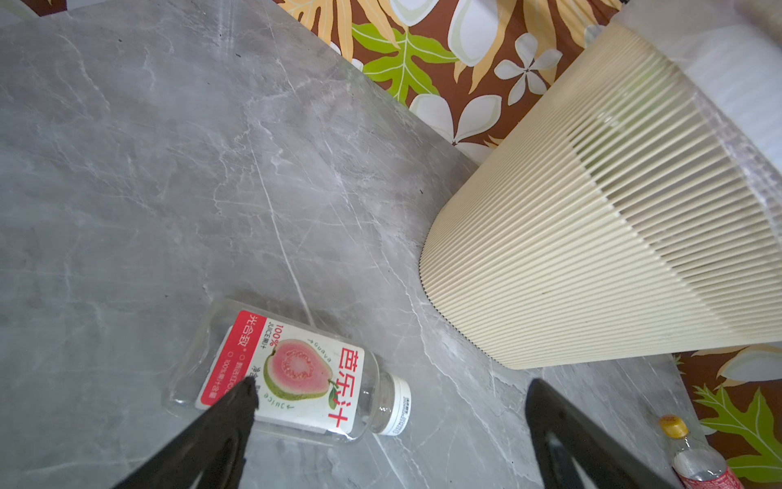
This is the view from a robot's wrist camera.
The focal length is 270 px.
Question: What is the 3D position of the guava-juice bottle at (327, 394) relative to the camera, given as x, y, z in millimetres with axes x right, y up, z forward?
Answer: (-41, -94, 179)

